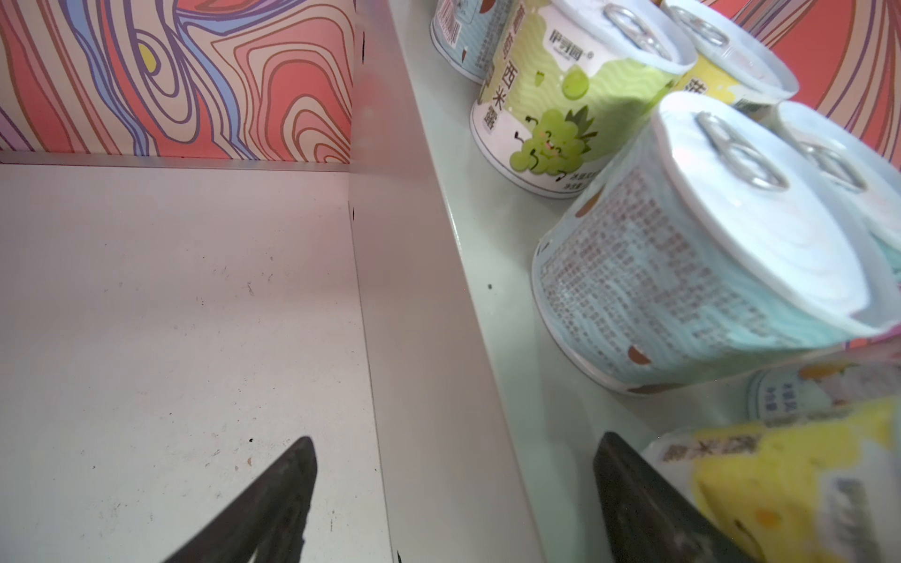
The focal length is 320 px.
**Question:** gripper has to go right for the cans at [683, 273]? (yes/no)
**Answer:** yes

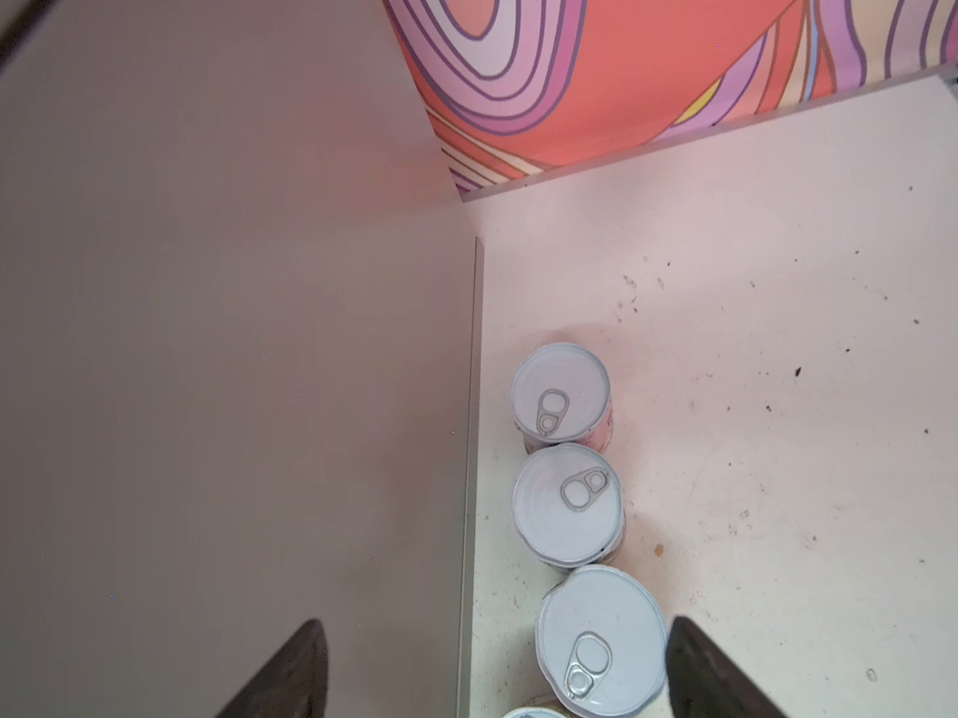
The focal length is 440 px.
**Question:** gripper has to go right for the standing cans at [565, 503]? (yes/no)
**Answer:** yes

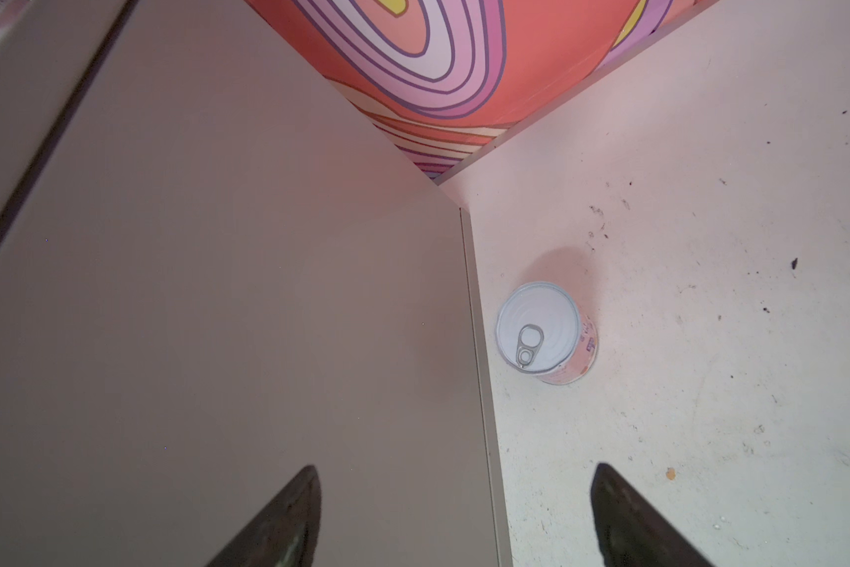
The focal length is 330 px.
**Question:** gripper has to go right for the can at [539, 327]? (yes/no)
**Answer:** yes

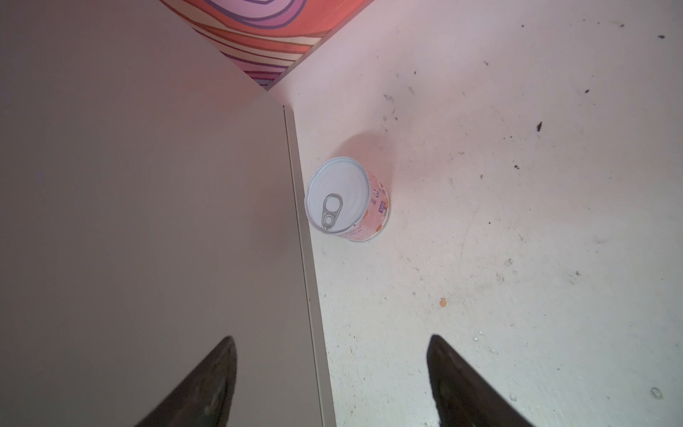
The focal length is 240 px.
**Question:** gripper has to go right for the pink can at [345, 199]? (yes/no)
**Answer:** yes

